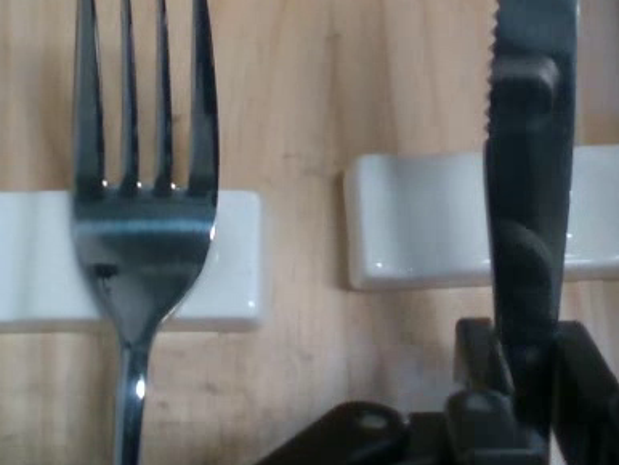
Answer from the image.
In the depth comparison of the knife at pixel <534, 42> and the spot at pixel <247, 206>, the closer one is the knife at pixel <534, 42>.
